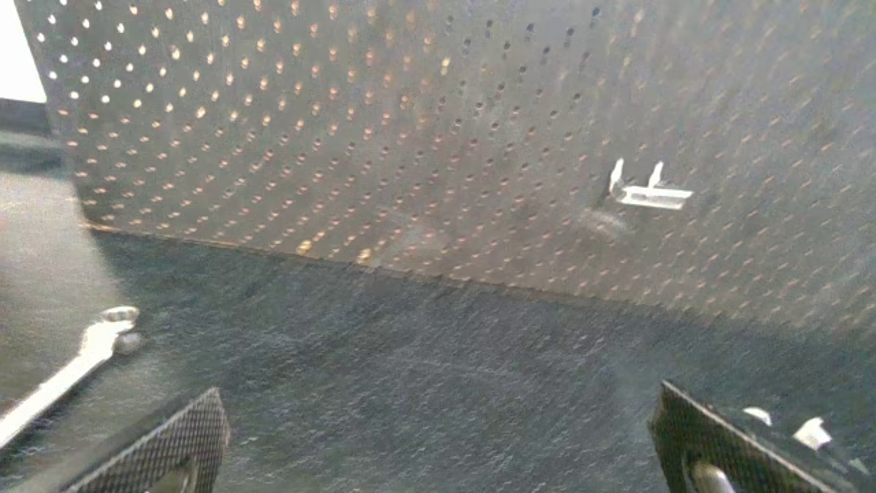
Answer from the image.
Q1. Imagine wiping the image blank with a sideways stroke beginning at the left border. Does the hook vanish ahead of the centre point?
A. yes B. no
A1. B. no

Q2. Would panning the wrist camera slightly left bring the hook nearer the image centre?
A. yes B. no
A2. B. no

